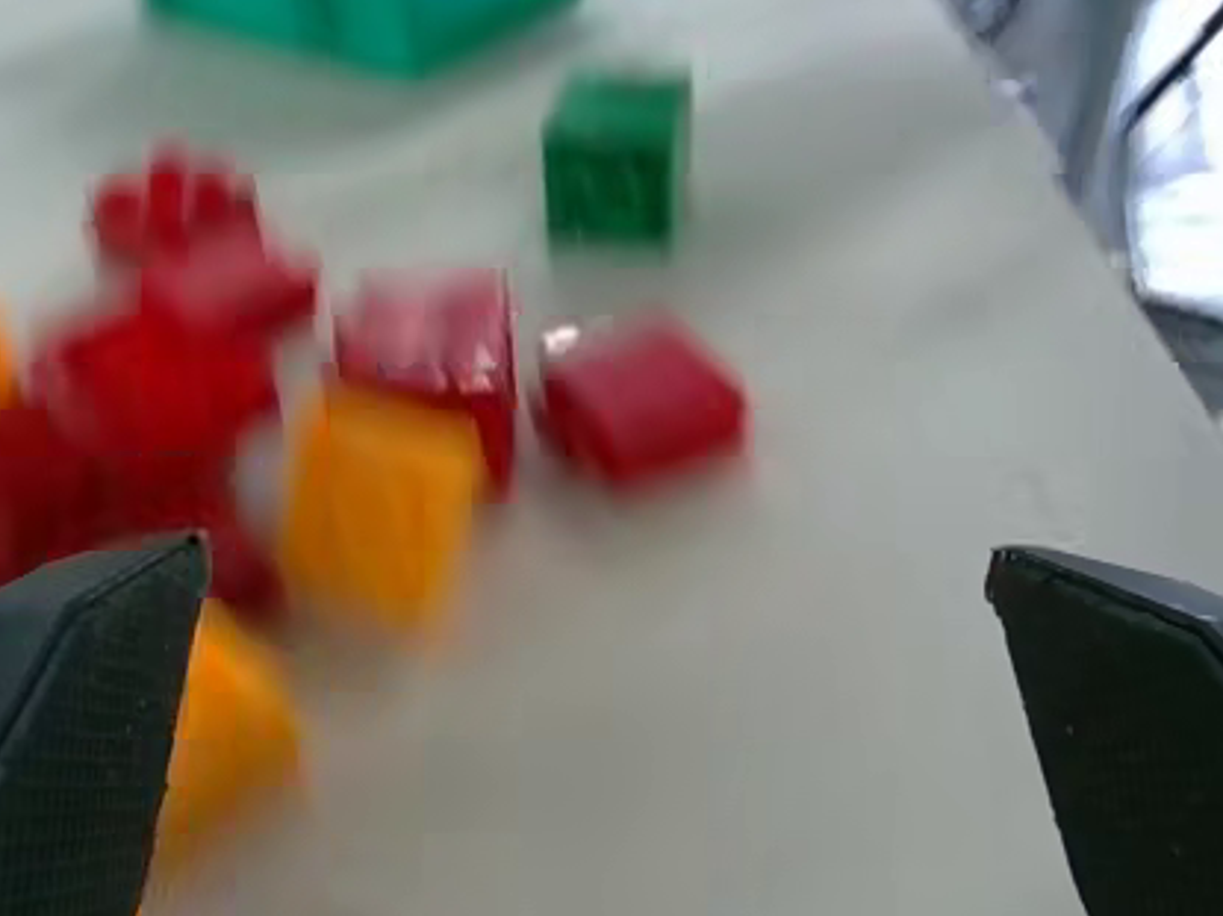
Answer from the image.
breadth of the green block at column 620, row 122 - 34 millimeters
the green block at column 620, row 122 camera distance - 281 millimeters
